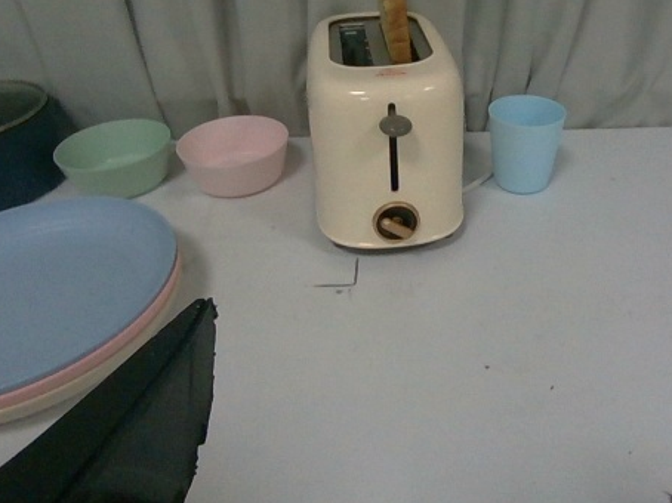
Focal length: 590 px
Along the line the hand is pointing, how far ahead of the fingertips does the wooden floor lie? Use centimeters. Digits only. not in the image
